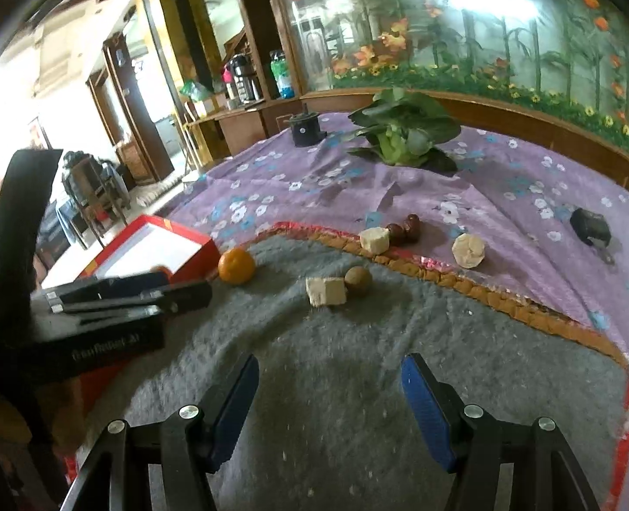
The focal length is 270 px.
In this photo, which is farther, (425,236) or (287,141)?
(287,141)

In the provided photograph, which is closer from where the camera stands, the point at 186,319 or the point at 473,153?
the point at 186,319

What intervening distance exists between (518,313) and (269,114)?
5.095 feet

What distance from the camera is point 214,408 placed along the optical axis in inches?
2.61

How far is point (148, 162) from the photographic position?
3079 mm

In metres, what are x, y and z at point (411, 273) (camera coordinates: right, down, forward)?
(0.076, 0.013, 0.202)

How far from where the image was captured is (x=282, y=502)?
0.331ft

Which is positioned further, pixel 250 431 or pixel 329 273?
pixel 329 273

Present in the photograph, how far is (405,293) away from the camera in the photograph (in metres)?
0.191

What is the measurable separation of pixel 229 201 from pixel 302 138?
0.708 feet

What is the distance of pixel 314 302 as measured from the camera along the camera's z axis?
0.628 feet

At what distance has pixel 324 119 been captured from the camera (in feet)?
2.083

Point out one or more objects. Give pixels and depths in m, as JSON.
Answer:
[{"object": "brown round fruit", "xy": [358, 280], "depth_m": 0.189}, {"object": "purple floral cloth", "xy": [520, 189], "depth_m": 0.279}, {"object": "pale chunk", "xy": [374, 240], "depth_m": 0.215}, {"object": "beige cube", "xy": [326, 290], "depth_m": 0.185}]

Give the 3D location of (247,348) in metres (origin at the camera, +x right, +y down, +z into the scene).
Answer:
(-0.050, 0.068, 0.186)

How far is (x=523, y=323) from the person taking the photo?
0.145m

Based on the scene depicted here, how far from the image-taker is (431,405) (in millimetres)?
71

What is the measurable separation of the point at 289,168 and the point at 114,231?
123.24 inches

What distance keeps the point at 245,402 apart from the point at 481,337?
0.509 feet
